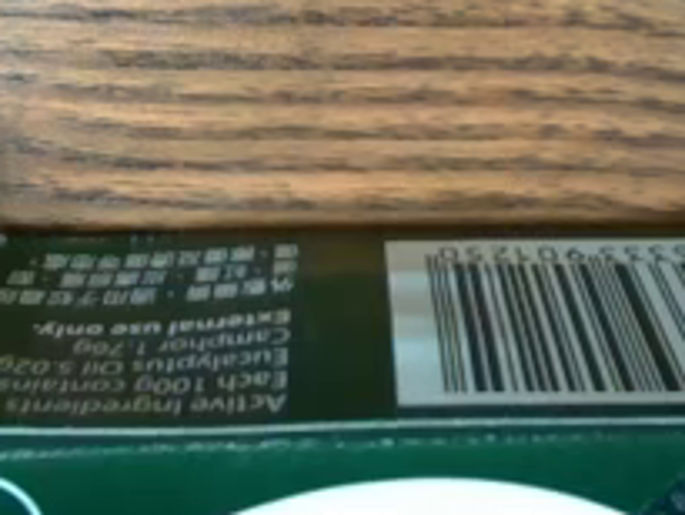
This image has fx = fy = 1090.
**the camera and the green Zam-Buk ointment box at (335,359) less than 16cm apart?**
Yep.

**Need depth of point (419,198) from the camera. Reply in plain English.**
The distance between the lens and point (419,198) is 8.3cm.

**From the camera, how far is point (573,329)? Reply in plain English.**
From where the picture was taken, point (573,329) is about 6.9cm away.

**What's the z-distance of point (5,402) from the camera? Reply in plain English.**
The depth of point (5,402) is 6.4cm.

